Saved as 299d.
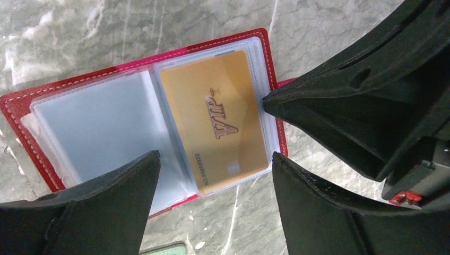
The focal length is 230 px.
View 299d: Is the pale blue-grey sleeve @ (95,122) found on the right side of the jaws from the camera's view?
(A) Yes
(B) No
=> (B)
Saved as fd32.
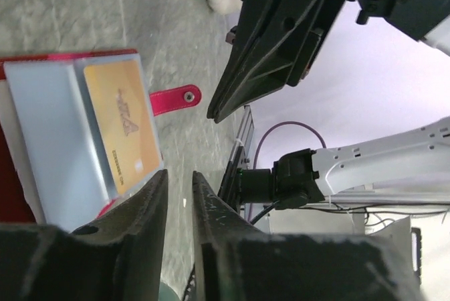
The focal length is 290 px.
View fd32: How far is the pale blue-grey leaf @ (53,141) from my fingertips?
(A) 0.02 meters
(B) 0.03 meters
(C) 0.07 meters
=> (C)
